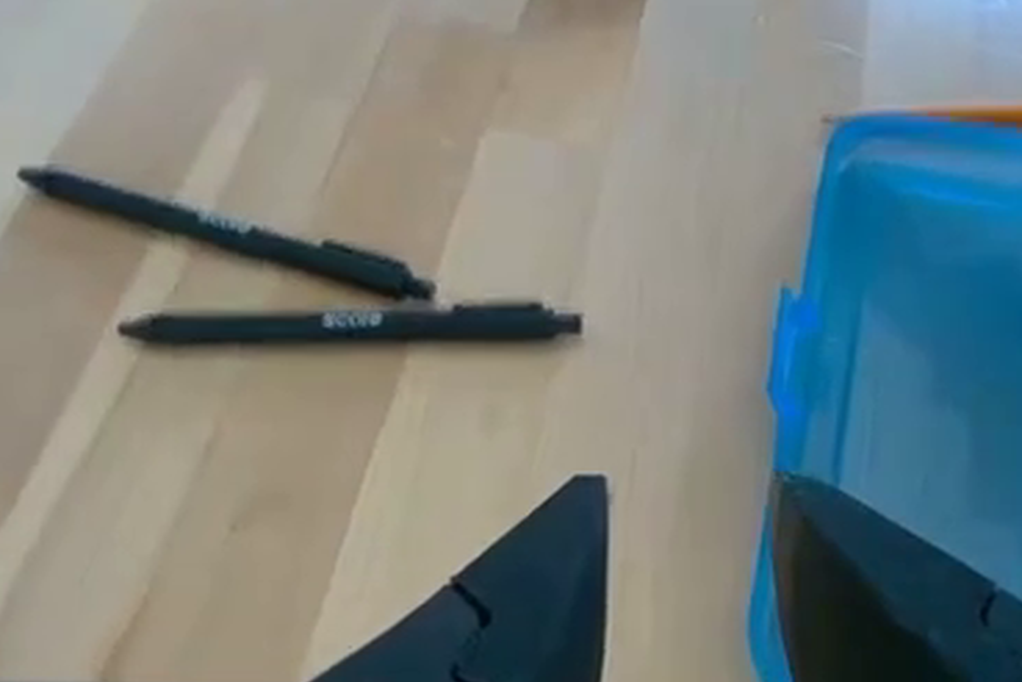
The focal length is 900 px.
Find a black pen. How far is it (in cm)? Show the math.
Location: (336, 261)
Opposite edges: (19, 174), (433, 289)
Apparent size = √((433 - 19)² + (289 - 174)²) = 430 px
Real size ≈ 14.8 cm
Depth = focal length × real size / apparent size = 900 × 14.8 / 430 = 31.0 cm
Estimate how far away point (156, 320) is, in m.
0.28
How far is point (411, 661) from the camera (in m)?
0.06
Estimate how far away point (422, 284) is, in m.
0.30
